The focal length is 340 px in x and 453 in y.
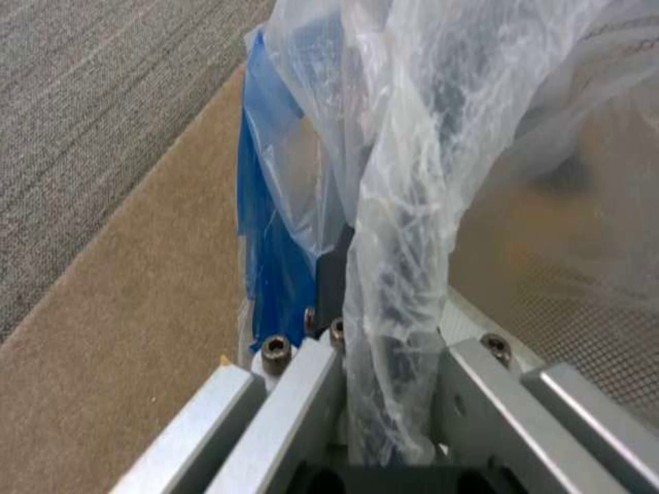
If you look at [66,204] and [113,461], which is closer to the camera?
[113,461]

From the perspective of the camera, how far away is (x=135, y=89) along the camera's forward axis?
601mm

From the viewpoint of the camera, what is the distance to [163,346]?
17.36 inches

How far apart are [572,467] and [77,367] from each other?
51.3cm

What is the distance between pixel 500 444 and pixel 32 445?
502 millimetres

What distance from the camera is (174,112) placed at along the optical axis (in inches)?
23.40

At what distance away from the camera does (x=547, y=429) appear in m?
0.067

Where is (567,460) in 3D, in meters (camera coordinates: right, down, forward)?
(0.045, 0.029, 0.062)

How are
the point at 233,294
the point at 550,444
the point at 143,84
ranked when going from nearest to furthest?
the point at 550,444 < the point at 233,294 < the point at 143,84

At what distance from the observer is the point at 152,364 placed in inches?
16.99

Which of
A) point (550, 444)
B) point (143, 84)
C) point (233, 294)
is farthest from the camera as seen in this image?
point (143, 84)

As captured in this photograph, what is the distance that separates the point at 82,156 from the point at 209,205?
0.213 meters

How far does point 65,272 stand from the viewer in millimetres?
455

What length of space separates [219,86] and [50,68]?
28.0 cm

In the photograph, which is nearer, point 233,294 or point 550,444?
point 550,444

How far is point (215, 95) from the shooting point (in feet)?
1.965

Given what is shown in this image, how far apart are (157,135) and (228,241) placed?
20.9cm

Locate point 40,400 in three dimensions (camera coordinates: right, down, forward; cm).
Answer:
(-34.3, 13.5, 39.5)

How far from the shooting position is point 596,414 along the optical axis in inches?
2.78

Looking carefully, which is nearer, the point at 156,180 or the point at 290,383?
the point at 290,383

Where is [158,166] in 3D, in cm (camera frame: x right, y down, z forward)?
(-26.9, -9.8, 52.7)

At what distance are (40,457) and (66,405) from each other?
0.147ft

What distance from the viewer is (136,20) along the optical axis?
0.661 meters
